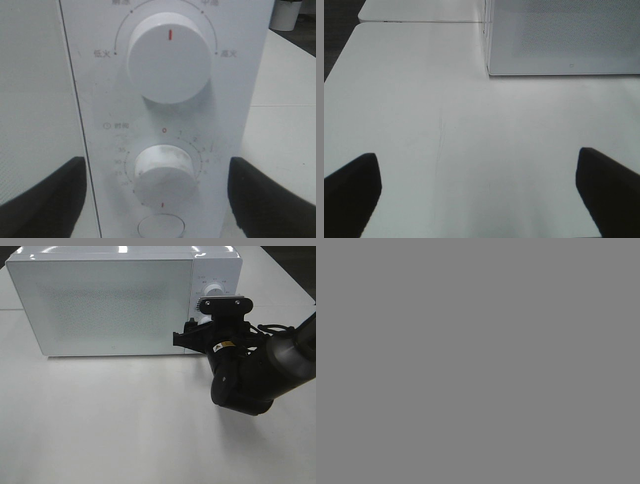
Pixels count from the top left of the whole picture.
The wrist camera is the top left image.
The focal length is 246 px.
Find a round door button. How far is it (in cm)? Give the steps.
Location: (161, 227)
Edge pixels: (138, 225), (184, 225)
Size in the image = 184 - 138 = 46 px
Real size ≈ 3.5 cm
Distance = focal length × real size / size in the image = 246 × 3.5 / 46 = 18.7 cm
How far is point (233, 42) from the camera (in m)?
0.12
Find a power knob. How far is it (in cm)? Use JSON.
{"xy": [168, 59], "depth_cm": 10.3}
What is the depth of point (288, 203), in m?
0.08
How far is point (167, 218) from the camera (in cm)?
18.3
